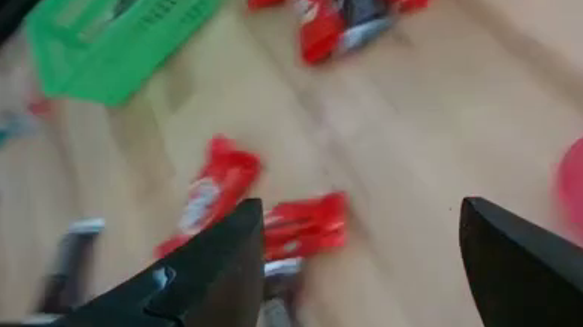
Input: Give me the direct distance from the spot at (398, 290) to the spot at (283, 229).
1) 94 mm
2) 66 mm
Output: 2)
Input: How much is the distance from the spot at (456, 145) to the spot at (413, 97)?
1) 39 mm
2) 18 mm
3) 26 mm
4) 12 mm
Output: 1)
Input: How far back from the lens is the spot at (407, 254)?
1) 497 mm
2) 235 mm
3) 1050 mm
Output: 2)
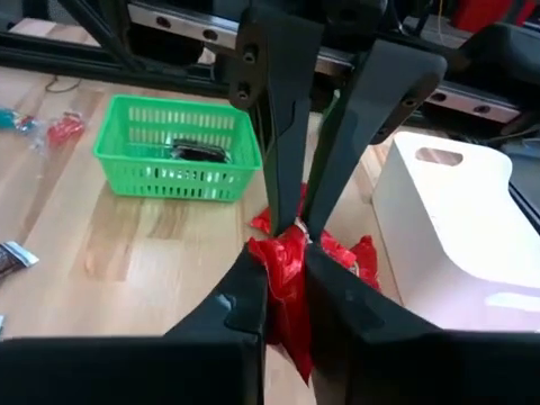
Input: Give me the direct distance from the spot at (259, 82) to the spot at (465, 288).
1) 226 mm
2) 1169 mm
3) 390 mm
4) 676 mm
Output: 1)
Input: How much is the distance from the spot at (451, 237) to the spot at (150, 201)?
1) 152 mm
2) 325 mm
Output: 2)
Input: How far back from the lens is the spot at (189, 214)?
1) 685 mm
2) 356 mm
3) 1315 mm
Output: 2)
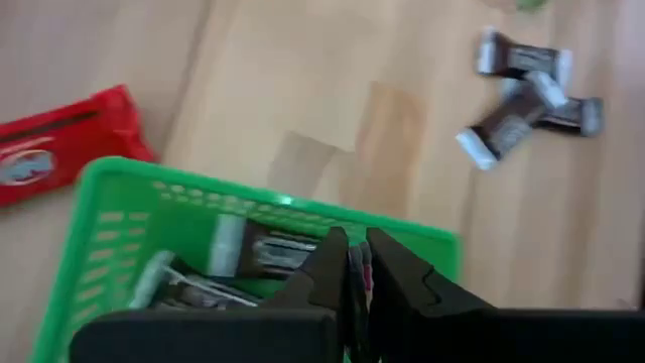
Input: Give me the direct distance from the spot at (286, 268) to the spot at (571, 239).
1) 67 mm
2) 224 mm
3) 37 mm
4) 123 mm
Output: 2)
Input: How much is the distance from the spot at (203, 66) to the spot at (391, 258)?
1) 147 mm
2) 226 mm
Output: 1)
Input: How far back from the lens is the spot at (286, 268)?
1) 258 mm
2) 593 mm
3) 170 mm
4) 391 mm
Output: 3)
